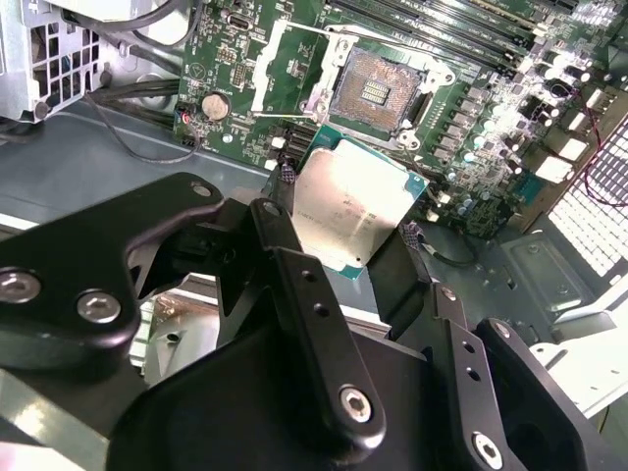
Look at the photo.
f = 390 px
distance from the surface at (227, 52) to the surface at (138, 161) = 0.103 m
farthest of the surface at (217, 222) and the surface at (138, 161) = the surface at (138, 161)
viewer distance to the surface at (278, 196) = 0.131 m
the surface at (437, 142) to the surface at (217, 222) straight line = 0.254 m
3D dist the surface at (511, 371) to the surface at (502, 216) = 0.271 m
